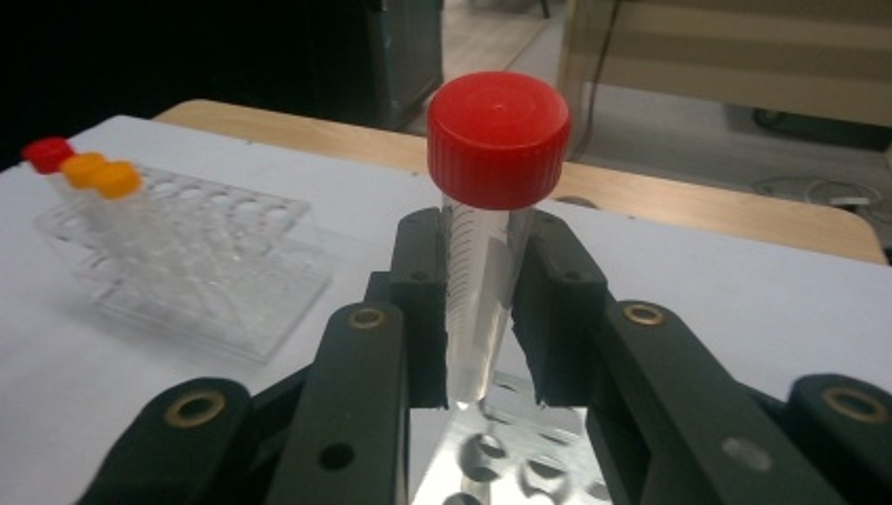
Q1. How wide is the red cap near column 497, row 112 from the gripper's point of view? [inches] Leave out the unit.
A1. 0.8

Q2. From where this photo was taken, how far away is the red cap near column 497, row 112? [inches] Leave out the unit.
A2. 2.5

